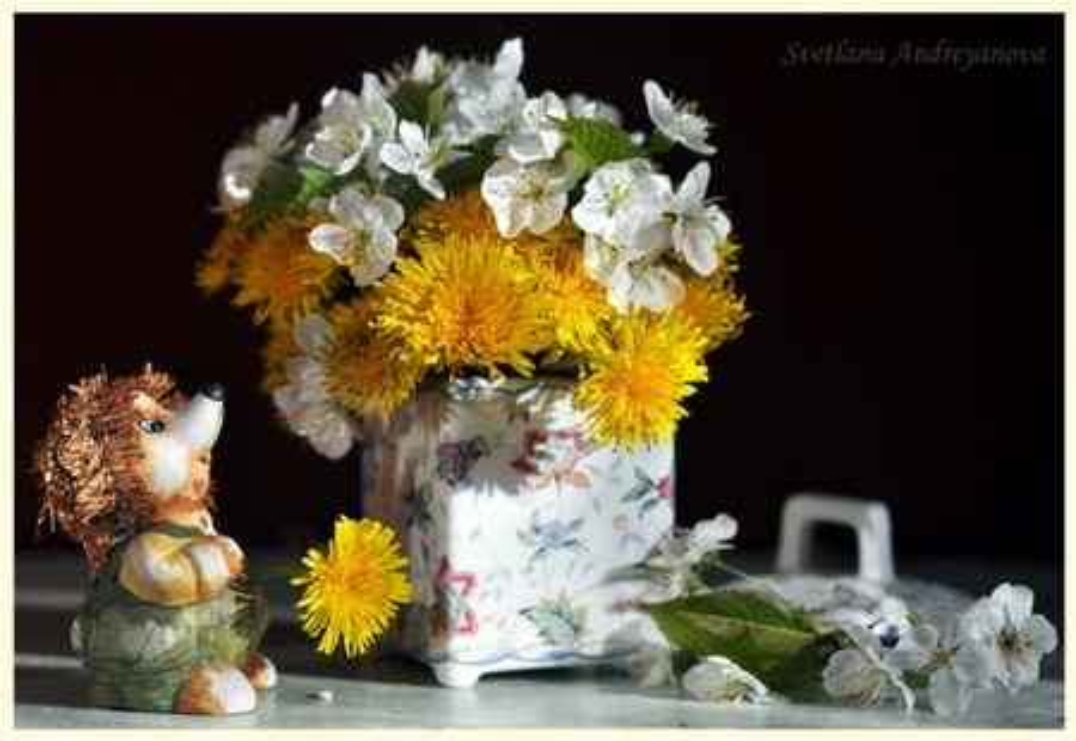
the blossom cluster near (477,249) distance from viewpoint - 34.6 inches
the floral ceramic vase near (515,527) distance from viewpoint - 36.3 inches
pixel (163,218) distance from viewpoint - 50.4 inches
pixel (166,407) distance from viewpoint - 34.8 inches
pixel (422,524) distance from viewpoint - 36.7 inches
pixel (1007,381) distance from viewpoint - 50.6 inches
